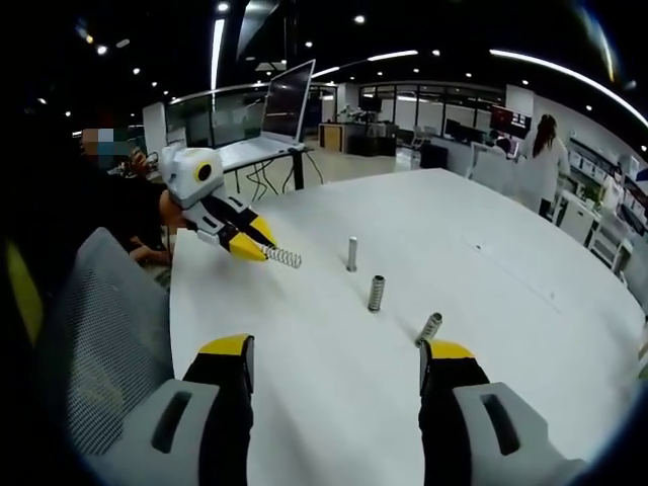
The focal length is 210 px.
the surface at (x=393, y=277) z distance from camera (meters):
0.33
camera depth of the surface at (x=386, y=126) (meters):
4.68
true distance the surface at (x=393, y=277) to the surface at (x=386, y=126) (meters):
5.50
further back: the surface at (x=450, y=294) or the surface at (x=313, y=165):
surface at (x=313, y=165)
